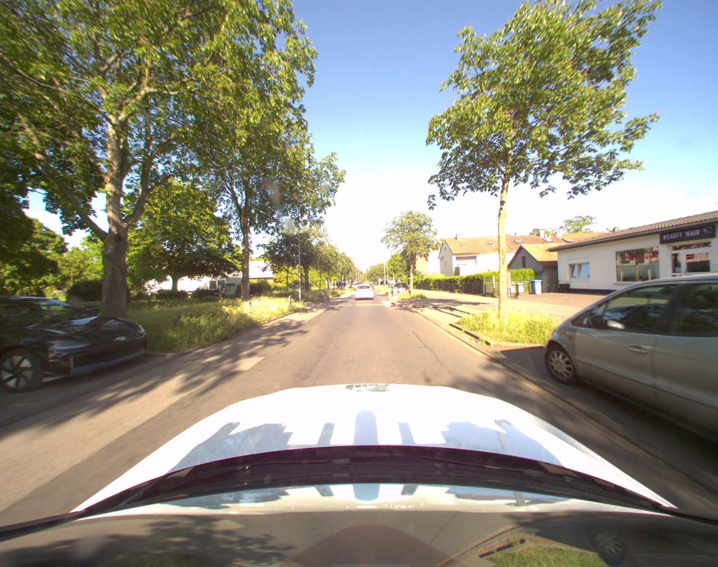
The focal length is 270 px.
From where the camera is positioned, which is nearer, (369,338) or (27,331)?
(27,331)

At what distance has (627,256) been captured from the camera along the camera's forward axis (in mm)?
15072

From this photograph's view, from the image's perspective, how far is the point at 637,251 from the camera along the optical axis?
16609 millimetres

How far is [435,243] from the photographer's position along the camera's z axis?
85.1ft

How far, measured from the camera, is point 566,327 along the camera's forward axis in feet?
12.8

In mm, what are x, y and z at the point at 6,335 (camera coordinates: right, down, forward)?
(-5771, 848, 4338)

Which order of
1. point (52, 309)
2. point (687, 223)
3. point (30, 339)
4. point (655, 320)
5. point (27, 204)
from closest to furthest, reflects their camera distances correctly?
point (655, 320) → point (30, 339) → point (52, 309) → point (27, 204) → point (687, 223)

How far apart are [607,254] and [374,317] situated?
15.2 m

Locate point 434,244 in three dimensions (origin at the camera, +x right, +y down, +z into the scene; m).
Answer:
(6.54, -3.46, 25.07)

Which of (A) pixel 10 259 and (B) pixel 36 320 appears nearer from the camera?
(B) pixel 36 320

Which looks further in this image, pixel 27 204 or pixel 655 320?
pixel 27 204

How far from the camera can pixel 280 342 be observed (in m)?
7.33

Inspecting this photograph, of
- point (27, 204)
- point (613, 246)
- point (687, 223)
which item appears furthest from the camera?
point (613, 246)

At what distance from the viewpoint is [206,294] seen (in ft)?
89.8

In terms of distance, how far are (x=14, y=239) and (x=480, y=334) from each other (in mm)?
18043

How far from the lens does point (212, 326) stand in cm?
786

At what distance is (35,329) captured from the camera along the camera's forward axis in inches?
174

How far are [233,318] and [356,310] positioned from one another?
24.4 feet

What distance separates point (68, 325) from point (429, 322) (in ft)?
31.4

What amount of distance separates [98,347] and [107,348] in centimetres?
14

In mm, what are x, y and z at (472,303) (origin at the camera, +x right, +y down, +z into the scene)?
(6337, 1247, 15730)

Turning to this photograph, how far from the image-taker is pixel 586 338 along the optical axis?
11.4 feet

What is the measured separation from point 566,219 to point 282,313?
87.6 m
